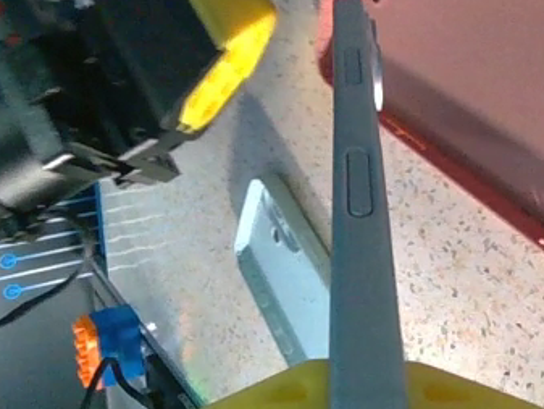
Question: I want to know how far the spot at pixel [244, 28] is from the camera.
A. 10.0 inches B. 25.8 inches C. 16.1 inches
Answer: A.

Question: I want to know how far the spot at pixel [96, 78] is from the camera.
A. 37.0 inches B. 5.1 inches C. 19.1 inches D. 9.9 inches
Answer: D.

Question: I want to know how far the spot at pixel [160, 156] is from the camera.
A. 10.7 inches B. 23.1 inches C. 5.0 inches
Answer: A.

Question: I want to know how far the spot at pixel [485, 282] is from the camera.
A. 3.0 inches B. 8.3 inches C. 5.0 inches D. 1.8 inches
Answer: B.

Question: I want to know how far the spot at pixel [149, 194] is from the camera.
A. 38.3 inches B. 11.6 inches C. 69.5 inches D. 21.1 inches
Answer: D.

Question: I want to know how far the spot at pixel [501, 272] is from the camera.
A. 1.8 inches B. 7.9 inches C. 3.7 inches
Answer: B.

